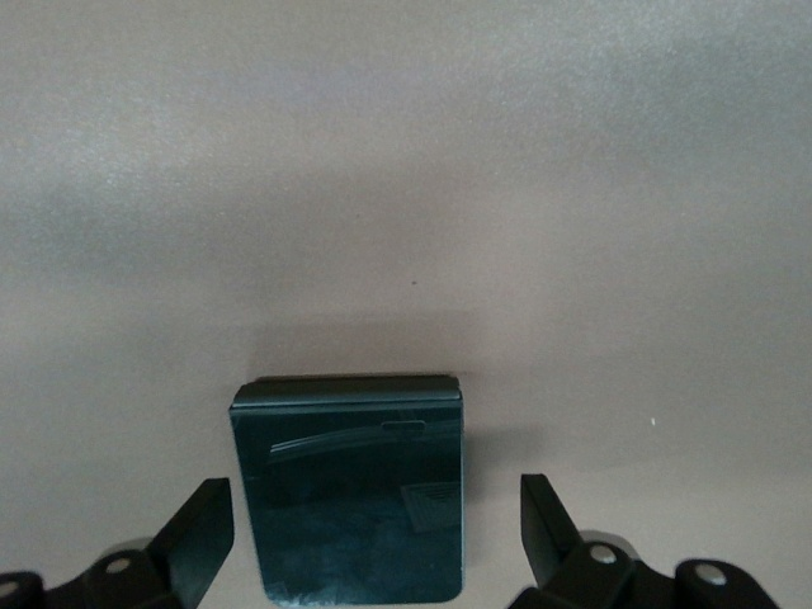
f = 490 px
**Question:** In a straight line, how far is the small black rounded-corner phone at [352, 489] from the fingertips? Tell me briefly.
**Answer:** The small black rounded-corner phone at [352, 489] sits 0.014m from the gripper's fingertips.

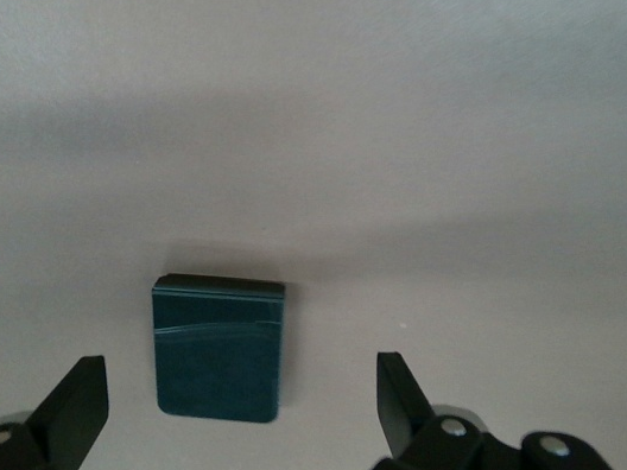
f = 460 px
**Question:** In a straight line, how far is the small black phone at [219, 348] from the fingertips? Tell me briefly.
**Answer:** The small black phone at [219, 348] sits 0.086m from the gripper's fingertips.

